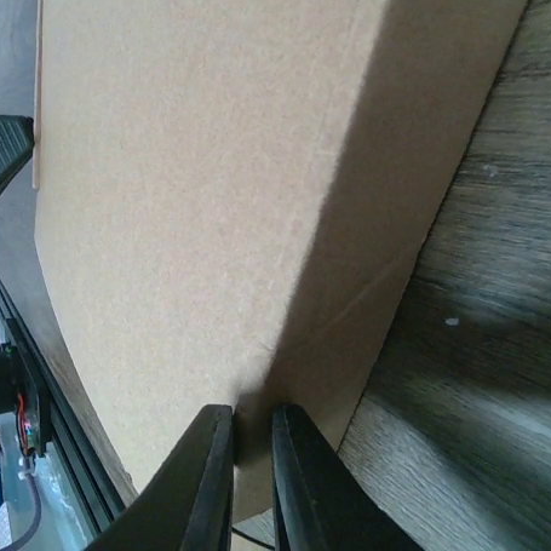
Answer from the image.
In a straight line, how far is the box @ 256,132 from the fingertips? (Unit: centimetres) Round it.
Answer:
6
